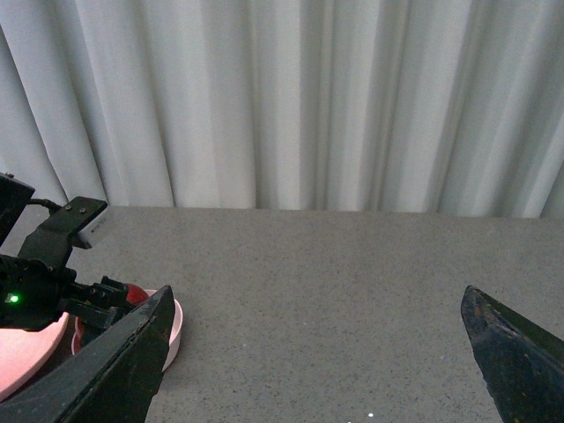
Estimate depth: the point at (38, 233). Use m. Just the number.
0.288
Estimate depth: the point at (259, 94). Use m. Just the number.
0.643
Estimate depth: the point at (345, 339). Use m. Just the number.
0.439
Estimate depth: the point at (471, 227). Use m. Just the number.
0.663
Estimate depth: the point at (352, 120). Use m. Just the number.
0.647
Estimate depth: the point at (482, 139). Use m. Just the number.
0.656
